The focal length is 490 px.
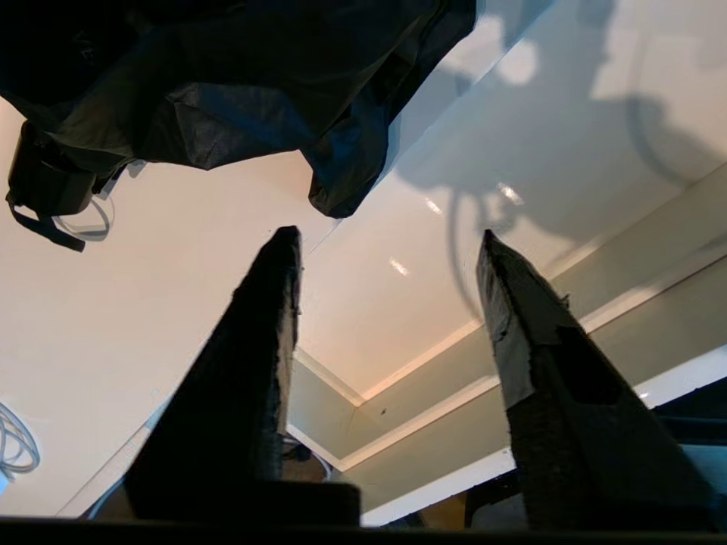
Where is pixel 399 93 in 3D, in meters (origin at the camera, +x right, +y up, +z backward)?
(0.014, 0.070, -0.193)

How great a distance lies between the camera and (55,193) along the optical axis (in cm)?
22.3

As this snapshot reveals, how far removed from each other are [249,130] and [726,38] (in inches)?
10.83

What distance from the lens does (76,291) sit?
310 mm

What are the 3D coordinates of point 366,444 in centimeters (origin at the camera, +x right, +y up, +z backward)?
(0.2, -14.8, -42.0)

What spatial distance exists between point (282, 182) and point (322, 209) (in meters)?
0.038

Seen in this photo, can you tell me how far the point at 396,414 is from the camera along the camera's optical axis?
42.4 cm

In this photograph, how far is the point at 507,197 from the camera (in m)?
0.342

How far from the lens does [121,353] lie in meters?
0.331

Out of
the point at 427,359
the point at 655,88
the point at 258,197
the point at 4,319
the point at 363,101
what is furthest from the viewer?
the point at 427,359

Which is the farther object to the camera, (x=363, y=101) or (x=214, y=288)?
(x=214, y=288)

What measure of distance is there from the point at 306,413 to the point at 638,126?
0.338 meters

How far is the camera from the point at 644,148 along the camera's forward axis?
0.308 metres

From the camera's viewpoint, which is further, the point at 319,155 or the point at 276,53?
the point at 319,155

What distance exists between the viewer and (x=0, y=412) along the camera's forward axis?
419mm

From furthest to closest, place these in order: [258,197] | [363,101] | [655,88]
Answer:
[655,88], [258,197], [363,101]

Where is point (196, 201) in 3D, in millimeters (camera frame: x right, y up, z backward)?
(-87, 37, -252)

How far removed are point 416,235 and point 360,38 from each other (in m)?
0.245

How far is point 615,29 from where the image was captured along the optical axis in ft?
0.914

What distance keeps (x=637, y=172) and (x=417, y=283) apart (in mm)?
169

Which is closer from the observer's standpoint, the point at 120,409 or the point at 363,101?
the point at 363,101

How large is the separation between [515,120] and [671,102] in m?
0.087

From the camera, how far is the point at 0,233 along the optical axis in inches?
11.83
